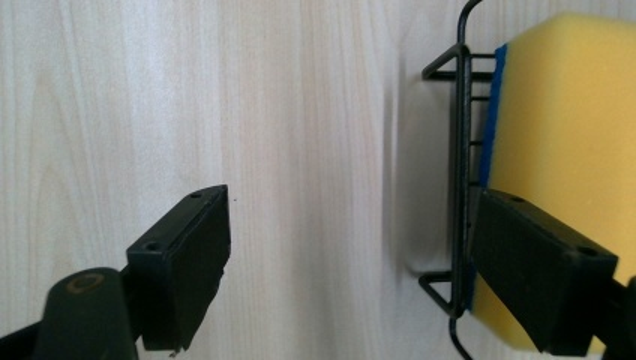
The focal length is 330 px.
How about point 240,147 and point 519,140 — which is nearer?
point 519,140

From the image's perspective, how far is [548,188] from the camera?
0.105 m

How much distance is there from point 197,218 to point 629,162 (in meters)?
0.130

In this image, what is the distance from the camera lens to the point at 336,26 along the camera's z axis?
160 mm

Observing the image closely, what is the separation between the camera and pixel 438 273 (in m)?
0.174

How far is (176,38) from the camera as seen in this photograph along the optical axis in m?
0.153

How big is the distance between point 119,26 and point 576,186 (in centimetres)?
19.5

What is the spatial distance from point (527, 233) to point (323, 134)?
108 mm

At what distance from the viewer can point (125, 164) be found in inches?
6.10

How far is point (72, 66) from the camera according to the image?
0.490 feet

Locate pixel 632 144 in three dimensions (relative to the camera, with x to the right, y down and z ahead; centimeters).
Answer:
(10.0, -1.1, 10.3)

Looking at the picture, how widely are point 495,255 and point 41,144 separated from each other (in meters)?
0.190

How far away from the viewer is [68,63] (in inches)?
5.87

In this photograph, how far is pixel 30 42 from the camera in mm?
147

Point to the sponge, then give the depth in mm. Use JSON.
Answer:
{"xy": [570, 113], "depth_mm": 102}

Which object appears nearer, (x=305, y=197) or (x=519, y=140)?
(x=519, y=140)

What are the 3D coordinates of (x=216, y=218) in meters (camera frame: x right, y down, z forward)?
(-0.023, 0.009, 0.074)
